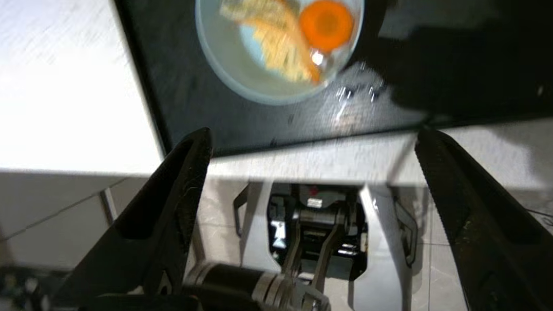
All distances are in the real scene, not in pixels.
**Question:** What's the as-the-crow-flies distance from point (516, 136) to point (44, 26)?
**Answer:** 18.1 in.

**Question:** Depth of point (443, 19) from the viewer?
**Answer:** 9.3 in.

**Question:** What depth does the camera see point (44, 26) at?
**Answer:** 14.1 in.

